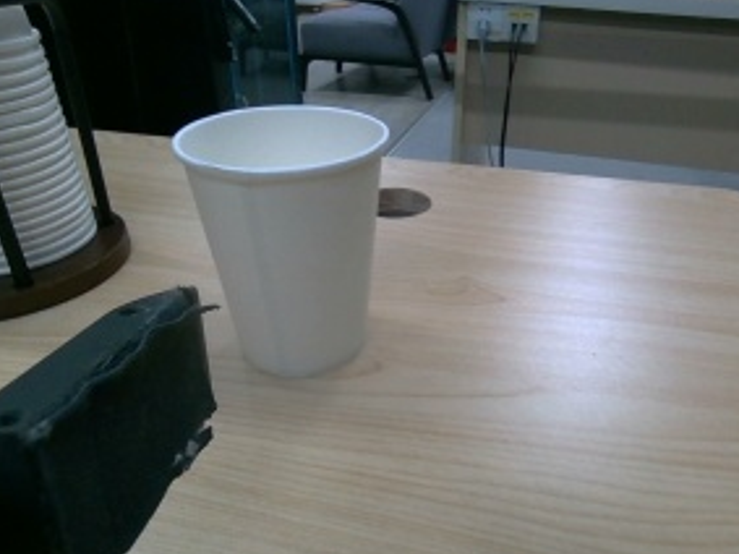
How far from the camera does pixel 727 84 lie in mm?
1250

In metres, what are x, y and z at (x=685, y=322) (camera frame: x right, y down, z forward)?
(0.150, 0.022, 0.253)

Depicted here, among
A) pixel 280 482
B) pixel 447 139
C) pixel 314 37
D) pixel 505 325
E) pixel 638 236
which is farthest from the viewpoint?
pixel 314 37

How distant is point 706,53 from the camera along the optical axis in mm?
1231

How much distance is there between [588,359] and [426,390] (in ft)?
0.24

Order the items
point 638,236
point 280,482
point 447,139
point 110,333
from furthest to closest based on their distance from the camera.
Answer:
point 447,139 > point 638,236 > point 280,482 > point 110,333

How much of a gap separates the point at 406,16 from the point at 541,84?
6.607ft

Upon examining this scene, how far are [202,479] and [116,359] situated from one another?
13.3cm

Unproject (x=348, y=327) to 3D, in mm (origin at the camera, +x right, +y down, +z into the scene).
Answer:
(-7, 20, 228)

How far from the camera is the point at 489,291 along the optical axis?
28.2cm

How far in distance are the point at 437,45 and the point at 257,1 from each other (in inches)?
78.58

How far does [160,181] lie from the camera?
41.8 cm

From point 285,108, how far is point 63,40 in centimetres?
12.5

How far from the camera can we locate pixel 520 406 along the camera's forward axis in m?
0.21

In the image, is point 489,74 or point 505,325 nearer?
point 505,325

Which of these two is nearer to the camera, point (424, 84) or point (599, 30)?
point (599, 30)

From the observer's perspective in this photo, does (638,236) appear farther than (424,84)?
No

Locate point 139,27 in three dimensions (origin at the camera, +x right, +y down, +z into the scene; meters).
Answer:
(-0.512, -0.564, 1.347)

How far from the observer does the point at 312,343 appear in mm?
223

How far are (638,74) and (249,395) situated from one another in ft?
4.55

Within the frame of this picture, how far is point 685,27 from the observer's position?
1217 millimetres

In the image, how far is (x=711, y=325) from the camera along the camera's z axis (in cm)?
24.9

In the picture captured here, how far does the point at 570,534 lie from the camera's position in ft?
0.54
